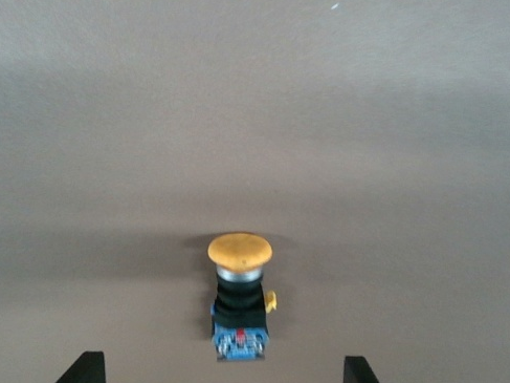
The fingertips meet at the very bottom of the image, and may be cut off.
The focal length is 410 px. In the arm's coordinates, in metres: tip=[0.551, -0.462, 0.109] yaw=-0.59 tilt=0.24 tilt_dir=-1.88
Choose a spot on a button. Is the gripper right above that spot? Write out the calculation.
Button: at (241, 296)
Spot straight below the gripper: (223, 284)
Offset right in the image ≈ 0.011 m
Offset up in the image ≈ -0.009 m
Image right, in the arm's axes = (cos(yaw), sin(yaw)) = (cos(-0.59), sin(-0.59)) = (0.831, -0.556)
Image up, in the arm's axes = (-sin(yaw), cos(yaw)) = (0.556, 0.831)
Move = offset right × image right + offset up × image up = 0.011 × (0.831, -0.556) + (-0.009) × (0.556, 0.831) = (0.004, -0.014) m
Target = tip + move = (0.551, -0.462) + (0.004, -0.014) = (0.555, -0.476) m
Length of the move = √(0.004² + (-0.014)²) = 0.015 m
Lined up (within 0.02 m)? 0.015 < 0.02, so yes
